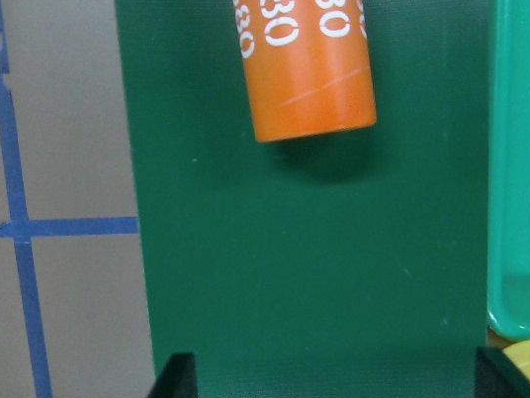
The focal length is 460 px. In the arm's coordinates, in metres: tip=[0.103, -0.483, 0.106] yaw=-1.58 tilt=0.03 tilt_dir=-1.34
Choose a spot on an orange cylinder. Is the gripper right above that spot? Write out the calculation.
Orange cylinder: at (300, 16)
Going straight down, the gripper lands at: (323, 316)
Error right in the image ≈ -0.008 m
Error up in the image ≈ 0.118 m
Image right, in the arm's axes = (cos(yaw), sin(yaw)) = (cos(-1.58), sin(-1.58)) = (-0.009, -1.000)
Image up, in the arm's axes = (-sin(yaw), cos(yaw)) = (1.000, -0.009)
Move = error right * image right + error up * image up = -0.008 * (-0.009, -1.000) + 0.118 * (1.000, -0.009) = (0.118, 0.007) m
Goal = tip + move = (0.103, -0.483) + (0.118, 0.007) = (0.221, -0.476) m
Length of the move = sqrt(0.118^2 + 0.007^2) = 0.118 m
Lined up (within 0.02 m)? 0.118 >= 0.02, so no
